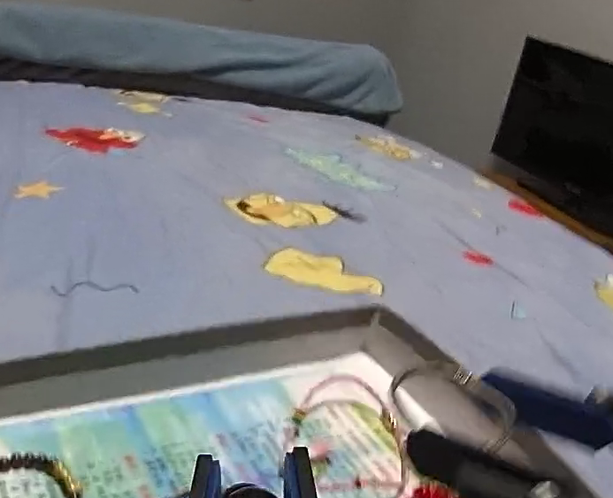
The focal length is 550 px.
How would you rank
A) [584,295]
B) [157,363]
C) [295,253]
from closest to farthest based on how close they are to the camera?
1. [157,363]
2. [295,253]
3. [584,295]

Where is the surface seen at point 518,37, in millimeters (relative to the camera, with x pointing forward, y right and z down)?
(1872, 814, -829)

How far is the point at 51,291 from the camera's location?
318 millimetres

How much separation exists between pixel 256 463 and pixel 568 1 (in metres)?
2.037

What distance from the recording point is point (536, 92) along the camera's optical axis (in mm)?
1640

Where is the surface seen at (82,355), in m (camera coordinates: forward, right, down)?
(0.225, -0.100, 0.046)

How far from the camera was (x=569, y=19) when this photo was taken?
169.4 cm

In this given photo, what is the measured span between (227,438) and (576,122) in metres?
1.620

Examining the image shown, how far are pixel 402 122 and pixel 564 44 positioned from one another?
2.785ft

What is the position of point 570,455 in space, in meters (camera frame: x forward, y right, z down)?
(0.299, 0.171, 0.123)

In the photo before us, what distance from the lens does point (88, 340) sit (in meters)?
0.283

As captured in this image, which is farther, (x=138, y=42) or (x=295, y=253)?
(x=138, y=42)

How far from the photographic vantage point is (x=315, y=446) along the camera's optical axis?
0.253 metres

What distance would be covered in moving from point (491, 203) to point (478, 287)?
1.343ft

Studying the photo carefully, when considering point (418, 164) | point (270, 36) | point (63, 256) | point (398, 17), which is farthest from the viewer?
point (398, 17)

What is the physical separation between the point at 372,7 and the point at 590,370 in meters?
2.464

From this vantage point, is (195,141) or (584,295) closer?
(584,295)

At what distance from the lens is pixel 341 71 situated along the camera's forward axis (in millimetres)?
1241

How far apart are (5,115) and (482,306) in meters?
0.656

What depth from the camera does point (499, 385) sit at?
189 mm

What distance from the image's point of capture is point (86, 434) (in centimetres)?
21.8

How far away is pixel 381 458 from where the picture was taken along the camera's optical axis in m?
0.256

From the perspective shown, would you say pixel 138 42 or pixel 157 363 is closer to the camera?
pixel 157 363
